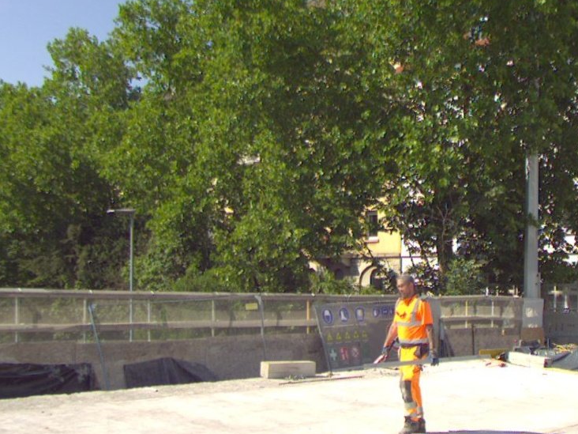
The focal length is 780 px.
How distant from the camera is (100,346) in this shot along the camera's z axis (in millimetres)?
12118

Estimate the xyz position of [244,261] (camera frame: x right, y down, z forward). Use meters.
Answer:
(-1.50, 1.44, 26.15)

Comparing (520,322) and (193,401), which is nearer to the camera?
(193,401)

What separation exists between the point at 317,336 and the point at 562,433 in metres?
7.00

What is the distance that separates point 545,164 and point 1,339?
61.0 feet

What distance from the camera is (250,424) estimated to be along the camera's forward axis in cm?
898

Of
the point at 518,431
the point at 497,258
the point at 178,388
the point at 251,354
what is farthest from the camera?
the point at 497,258

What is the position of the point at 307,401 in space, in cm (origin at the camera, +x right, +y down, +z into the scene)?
(26, 246, 1072)

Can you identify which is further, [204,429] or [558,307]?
[558,307]

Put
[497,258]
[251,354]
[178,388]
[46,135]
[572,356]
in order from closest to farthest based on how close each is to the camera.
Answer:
[178,388], [251,354], [572,356], [497,258], [46,135]

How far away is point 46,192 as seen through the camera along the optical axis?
40788mm

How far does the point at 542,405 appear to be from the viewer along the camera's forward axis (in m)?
11.3

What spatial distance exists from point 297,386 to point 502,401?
3.11m

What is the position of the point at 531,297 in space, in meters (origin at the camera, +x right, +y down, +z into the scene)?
(6.77, 2.18, 21.78)

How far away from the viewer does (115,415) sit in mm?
9223

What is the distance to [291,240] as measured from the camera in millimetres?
22063

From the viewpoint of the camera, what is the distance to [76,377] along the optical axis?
39.0 feet

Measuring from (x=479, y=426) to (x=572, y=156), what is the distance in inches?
642

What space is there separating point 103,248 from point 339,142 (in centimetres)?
2063

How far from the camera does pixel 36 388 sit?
11.4m

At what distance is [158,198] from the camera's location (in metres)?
31.6

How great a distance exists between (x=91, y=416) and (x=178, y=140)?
23.8m

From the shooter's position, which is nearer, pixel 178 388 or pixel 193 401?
pixel 193 401
